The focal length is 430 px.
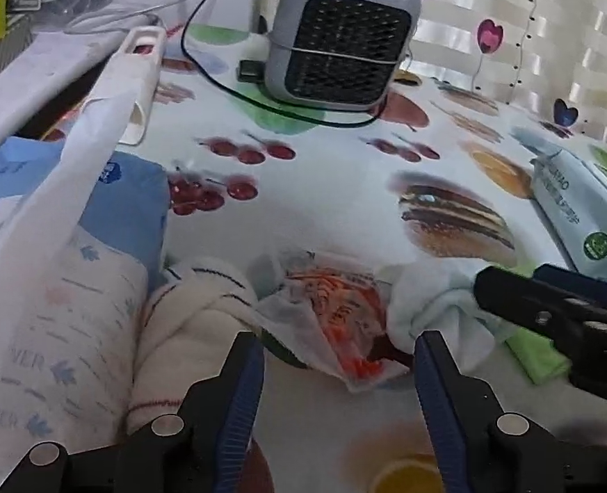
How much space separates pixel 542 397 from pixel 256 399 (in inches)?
6.94

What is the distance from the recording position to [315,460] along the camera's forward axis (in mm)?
160

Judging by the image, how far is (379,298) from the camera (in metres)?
0.189

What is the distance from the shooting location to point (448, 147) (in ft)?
1.257

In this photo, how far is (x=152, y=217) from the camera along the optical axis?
16.1 centimetres

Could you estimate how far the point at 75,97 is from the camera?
0.368 metres

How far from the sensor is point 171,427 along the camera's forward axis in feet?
0.259

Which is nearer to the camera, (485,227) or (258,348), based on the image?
(258,348)

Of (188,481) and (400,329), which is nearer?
(188,481)

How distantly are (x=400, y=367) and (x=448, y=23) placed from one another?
1.584 feet

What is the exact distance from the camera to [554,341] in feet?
0.418

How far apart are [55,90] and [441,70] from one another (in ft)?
1.558

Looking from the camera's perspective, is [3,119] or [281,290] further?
[3,119]

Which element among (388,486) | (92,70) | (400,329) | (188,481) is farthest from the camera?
(92,70)

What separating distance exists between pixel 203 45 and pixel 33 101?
7.97 inches

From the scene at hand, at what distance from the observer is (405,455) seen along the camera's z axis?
6.56 inches

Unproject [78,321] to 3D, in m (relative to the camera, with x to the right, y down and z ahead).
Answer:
(-0.067, 0.022, 0.113)

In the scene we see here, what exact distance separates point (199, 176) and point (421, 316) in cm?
16.7

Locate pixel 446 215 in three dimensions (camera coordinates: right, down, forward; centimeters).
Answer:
(10.3, -2.2, 29.8)

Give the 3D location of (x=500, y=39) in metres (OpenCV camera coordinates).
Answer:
(0.271, -0.290, 0.503)

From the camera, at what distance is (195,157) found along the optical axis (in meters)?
0.283

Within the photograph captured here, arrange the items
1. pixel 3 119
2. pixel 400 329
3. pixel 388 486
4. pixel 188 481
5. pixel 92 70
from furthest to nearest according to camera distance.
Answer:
pixel 92 70
pixel 3 119
pixel 400 329
pixel 388 486
pixel 188 481

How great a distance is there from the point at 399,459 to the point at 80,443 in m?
0.128
